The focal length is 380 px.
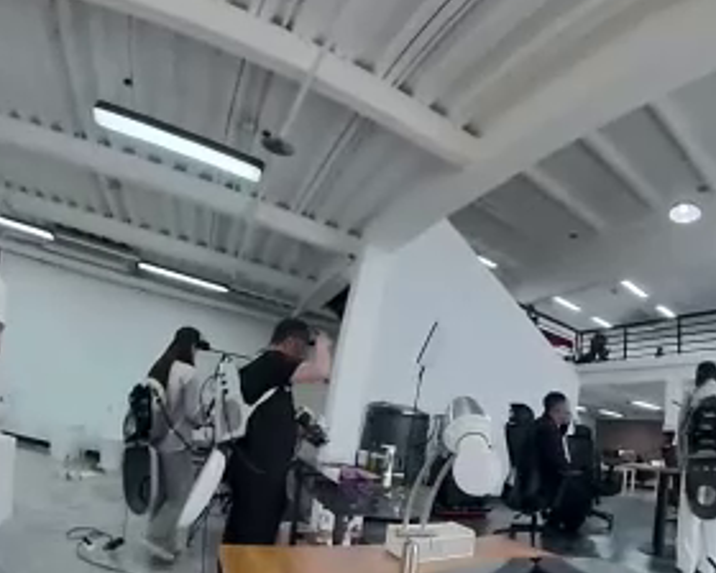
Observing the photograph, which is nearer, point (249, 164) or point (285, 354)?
point (285, 354)

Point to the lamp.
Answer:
(461, 454)

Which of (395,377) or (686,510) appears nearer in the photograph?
(686,510)

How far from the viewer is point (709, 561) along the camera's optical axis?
4.648 feet

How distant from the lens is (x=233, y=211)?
3.933 meters

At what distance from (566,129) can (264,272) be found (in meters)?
4.491

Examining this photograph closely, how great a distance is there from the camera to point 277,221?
4.046m

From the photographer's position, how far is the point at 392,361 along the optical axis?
162.90 inches

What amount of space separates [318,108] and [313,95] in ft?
0.379

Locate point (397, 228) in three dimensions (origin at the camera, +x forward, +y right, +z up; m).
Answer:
(3.395, 0.319, 0.490)

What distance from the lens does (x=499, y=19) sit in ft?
5.553

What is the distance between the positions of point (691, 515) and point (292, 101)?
398.7 cm

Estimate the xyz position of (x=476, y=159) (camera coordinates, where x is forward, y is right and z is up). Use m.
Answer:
(2.350, 0.682, 0.809)

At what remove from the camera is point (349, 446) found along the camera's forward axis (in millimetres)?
3218

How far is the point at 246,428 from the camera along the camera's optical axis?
2.037 metres

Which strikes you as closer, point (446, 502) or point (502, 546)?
point (502, 546)

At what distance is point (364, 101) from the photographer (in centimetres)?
220.7

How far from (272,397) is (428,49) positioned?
6.533ft
